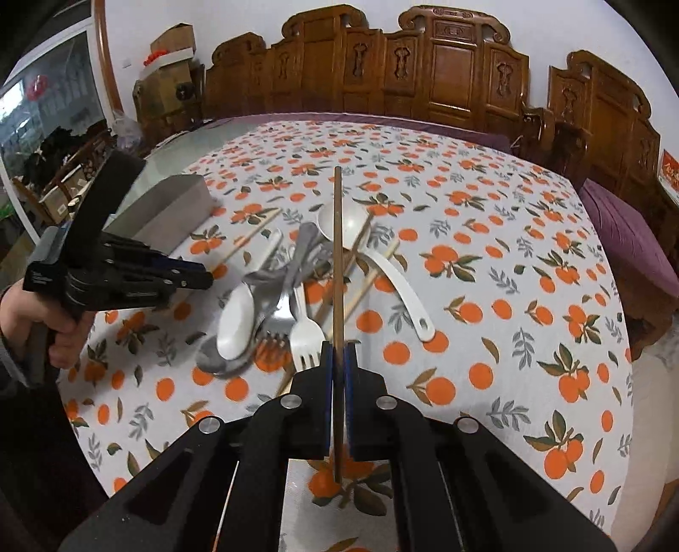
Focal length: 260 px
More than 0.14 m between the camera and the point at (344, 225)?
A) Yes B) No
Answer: A
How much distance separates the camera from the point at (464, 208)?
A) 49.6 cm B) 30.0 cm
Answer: B
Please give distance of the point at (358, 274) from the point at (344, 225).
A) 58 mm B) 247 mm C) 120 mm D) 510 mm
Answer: A
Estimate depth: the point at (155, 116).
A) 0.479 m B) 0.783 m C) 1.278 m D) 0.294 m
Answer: C
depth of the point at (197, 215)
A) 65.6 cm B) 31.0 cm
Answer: B
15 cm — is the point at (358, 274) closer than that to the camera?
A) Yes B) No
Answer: B
